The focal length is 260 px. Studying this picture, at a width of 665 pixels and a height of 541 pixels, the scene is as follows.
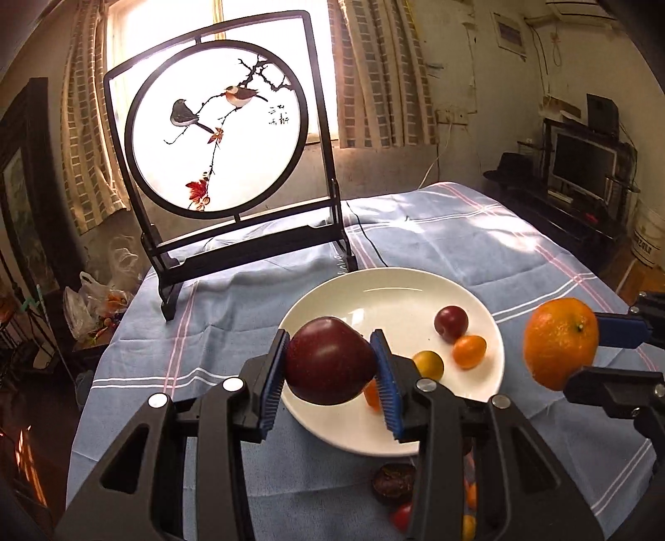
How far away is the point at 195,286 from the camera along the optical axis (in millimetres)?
441

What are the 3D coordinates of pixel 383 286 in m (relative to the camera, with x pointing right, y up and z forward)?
(0.077, -0.019, 0.353)

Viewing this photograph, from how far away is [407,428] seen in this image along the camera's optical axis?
0.063 meters

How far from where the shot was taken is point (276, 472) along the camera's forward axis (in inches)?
6.96

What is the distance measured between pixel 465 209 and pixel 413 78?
0.634 m

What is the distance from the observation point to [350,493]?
0.156 m

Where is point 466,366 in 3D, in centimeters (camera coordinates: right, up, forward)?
(14.3, -9.7, 22.6)

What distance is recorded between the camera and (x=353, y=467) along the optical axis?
0.580 feet

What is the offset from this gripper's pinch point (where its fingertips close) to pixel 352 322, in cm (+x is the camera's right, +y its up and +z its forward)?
(3.0, -2.8, 19.2)

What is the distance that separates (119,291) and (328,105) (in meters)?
1.179

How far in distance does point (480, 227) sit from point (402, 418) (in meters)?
0.535

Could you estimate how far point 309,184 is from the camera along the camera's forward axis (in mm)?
1086

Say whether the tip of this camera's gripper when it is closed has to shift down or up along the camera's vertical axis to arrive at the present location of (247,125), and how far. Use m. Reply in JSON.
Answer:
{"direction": "up", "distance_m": 0.263}

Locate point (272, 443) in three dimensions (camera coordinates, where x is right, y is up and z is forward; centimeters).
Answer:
(-5.5, -16.4, 20.3)

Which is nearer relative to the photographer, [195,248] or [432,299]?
[432,299]

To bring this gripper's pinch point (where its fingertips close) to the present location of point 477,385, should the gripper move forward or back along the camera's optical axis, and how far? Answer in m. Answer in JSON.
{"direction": "forward", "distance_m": 0.080}

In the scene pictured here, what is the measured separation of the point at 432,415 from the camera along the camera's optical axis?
62 millimetres

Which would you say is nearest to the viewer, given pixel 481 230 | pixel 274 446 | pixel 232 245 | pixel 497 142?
pixel 274 446

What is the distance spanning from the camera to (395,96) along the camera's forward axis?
77.9cm

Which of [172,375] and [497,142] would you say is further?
[497,142]

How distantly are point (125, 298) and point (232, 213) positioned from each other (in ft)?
2.772

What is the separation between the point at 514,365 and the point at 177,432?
318 mm

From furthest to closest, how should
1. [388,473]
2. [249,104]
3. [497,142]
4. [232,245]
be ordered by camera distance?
1. [497,142]
2. [232,245]
3. [249,104]
4. [388,473]

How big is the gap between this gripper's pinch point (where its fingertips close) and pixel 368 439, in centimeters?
12.7

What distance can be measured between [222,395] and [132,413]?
30.4cm

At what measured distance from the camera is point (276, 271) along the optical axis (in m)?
0.458

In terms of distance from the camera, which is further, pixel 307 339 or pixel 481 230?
pixel 481 230
